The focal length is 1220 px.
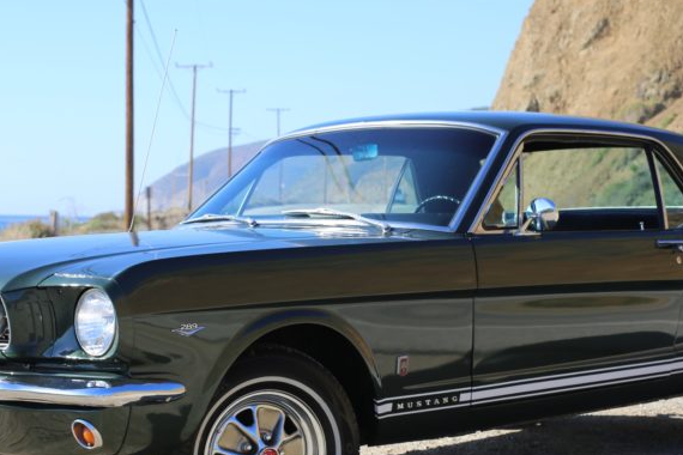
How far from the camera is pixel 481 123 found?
545cm

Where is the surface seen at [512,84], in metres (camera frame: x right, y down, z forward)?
(8.45, -7.08, 60.56)

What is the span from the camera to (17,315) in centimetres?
407

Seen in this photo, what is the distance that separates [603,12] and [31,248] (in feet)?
171

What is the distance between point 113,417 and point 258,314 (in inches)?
25.0

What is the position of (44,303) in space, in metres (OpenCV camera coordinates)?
(-0.99, 0.26, 4.08)

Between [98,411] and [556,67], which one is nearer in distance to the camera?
[98,411]

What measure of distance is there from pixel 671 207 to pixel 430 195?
5.42 ft

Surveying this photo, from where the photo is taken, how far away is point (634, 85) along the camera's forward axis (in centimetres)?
5017

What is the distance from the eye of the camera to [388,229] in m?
4.96

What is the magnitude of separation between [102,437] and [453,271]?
1601 mm

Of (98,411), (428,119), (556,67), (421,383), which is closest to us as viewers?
(98,411)

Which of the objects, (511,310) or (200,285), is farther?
(511,310)

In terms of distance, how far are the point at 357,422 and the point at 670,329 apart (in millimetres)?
1898

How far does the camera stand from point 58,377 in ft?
13.1

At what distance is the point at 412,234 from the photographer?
16.2ft

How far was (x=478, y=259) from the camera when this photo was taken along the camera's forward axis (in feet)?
16.1

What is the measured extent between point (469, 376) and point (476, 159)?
99cm

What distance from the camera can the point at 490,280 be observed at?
4.93 m

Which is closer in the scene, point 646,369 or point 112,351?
point 112,351

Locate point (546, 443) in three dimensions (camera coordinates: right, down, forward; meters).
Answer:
(1.09, 1.15, 6.42)

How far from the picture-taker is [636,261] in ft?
18.4

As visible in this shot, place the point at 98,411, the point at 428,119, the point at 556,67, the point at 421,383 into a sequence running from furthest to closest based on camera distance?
the point at 556,67 > the point at 428,119 > the point at 421,383 > the point at 98,411
